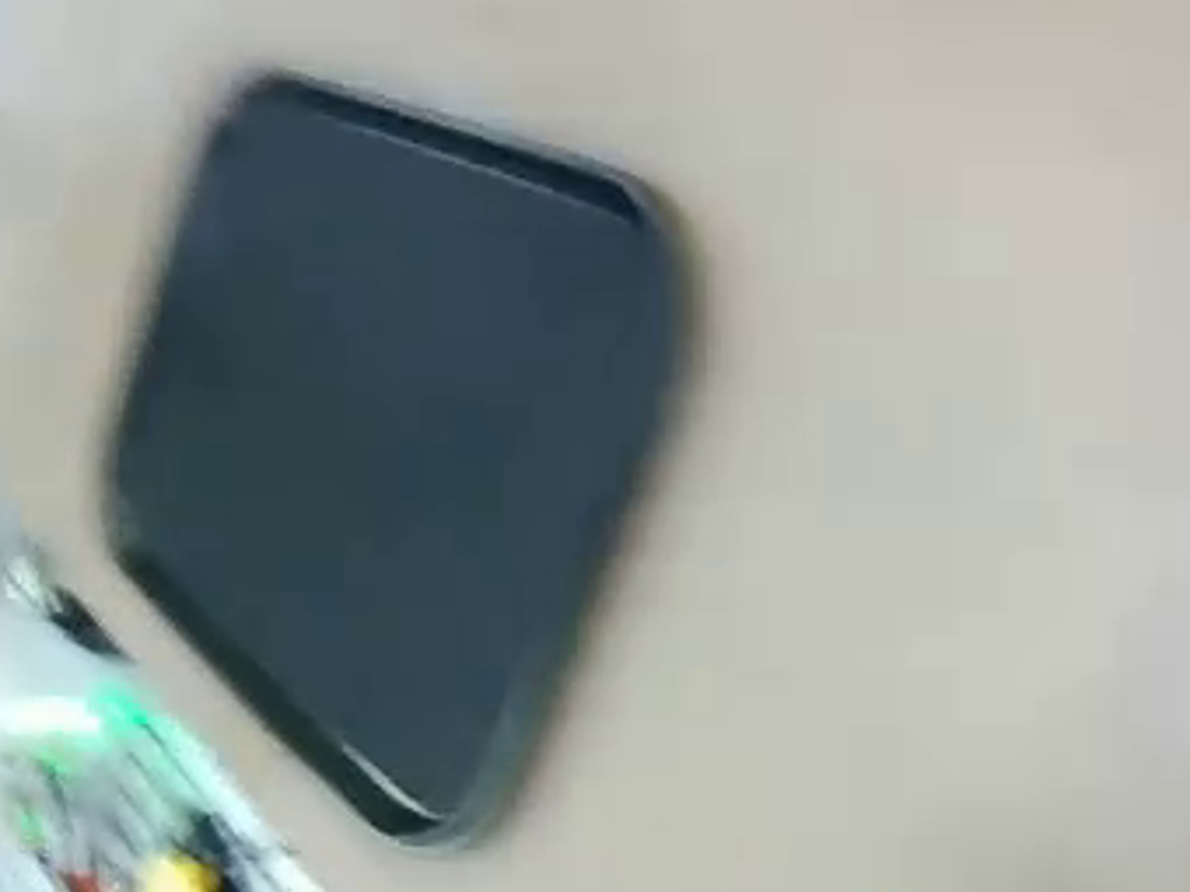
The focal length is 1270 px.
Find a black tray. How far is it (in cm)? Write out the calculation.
Position in the image: (411, 348)
Opposite edges: (287, 743), (479, 132)
Apparent span = sqrt((479 - 287)^2 + (743 - 132)^2) = 640 px
True span ≈ 26.5 cm
Depth = focal length * true span / apparent span = 1270 * 26.5 / 640 = 52.6 cm
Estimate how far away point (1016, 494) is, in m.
0.33
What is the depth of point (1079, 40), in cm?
30.9
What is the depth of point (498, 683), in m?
0.46
